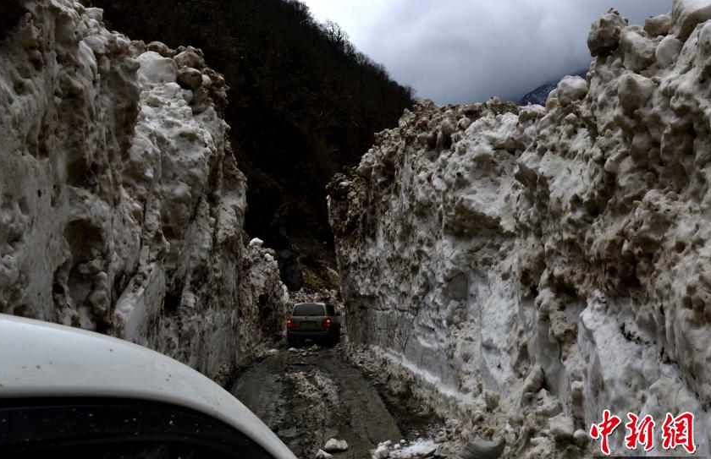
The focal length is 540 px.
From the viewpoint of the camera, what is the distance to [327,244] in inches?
2142

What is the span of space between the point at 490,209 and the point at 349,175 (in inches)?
611

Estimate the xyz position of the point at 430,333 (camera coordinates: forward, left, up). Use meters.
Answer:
(10.12, -1.40, -1.94)

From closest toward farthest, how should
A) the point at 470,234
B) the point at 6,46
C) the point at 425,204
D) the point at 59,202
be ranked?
the point at 6,46 < the point at 59,202 < the point at 470,234 < the point at 425,204

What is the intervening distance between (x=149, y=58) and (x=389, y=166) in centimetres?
694

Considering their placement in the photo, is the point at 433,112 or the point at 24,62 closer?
the point at 24,62

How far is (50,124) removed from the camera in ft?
13.9

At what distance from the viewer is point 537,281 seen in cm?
612

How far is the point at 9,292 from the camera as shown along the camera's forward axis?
11.0 ft

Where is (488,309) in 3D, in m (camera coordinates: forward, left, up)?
(7.73, -1.89, -1.14)

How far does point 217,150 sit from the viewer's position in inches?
447

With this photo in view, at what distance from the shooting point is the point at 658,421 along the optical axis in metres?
3.45

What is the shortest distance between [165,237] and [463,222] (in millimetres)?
4762

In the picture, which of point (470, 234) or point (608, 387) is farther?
point (470, 234)

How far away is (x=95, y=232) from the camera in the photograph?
16.5 feet

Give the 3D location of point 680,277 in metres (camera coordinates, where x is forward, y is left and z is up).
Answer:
(3.34, -1.98, -0.29)

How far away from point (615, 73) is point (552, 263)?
1.93 metres

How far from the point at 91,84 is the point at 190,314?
5287 mm

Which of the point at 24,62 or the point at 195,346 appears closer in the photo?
the point at 24,62

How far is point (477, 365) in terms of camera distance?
24.6 feet

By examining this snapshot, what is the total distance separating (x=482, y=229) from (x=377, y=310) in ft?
24.3

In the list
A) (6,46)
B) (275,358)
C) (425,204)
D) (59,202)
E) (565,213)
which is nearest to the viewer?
(6,46)

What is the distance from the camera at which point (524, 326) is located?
6264 mm
